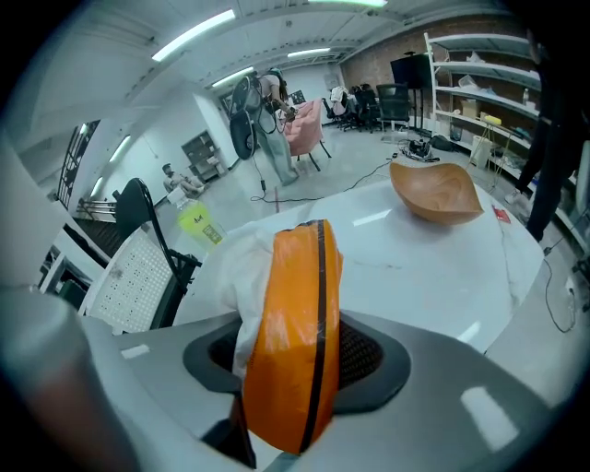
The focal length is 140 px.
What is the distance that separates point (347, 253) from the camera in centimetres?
27.8

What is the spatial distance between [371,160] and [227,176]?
314.5 centimetres

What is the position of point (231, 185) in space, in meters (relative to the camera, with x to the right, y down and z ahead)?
(-1.170, -1.017, 2.360)

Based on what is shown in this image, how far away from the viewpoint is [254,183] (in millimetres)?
1976

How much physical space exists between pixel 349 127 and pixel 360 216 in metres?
4.494

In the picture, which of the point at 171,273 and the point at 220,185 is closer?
the point at 171,273

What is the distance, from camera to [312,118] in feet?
4.301

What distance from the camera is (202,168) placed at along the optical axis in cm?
318.2

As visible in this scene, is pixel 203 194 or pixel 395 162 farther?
pixel 203 194

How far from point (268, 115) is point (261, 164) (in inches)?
72.18

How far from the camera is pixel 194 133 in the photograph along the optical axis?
2.582 metres

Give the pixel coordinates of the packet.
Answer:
[293, 336]

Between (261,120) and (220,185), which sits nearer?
(261,120)

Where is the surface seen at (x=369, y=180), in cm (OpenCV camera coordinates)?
(71.1, -57.9, 118.4)

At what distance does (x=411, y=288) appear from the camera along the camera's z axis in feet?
0.627

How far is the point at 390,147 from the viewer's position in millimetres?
1637

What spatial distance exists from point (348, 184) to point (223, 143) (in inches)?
158.42

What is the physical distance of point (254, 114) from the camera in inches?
39.04
